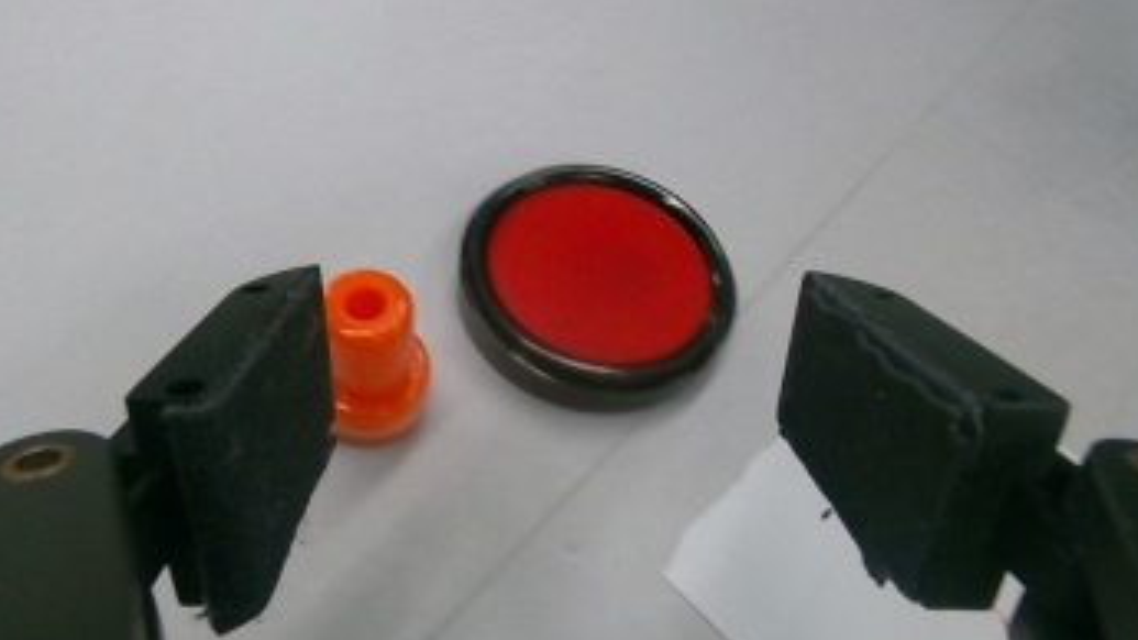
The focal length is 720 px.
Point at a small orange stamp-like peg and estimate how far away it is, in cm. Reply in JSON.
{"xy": [374, 348], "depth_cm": 13.2}
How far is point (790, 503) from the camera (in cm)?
16.3
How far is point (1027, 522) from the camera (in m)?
0.075
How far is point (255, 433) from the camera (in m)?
0.083
